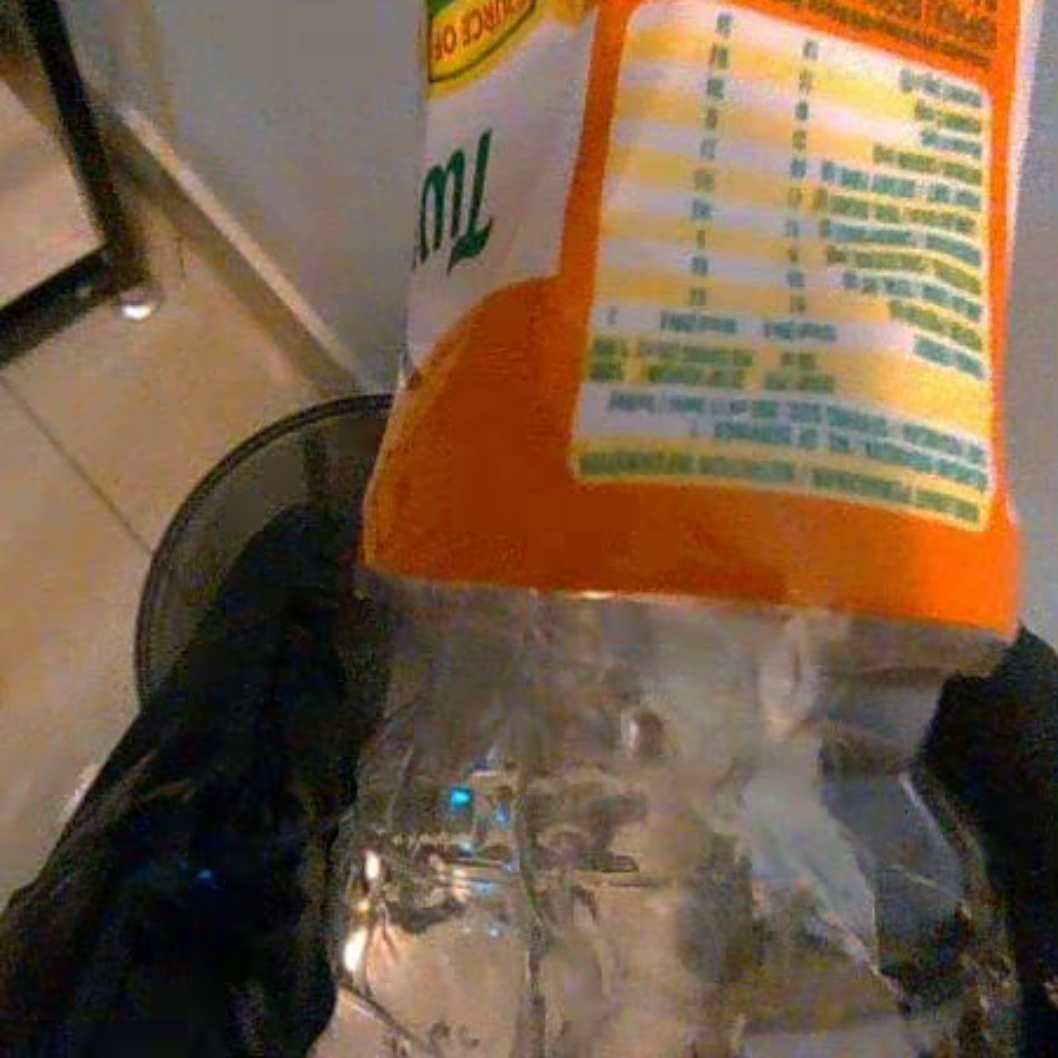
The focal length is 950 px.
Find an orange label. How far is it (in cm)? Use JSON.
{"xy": [711, 342], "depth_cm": 5.9}
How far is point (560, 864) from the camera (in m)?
0.073
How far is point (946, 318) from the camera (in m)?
0.063
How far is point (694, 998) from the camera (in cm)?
7.0
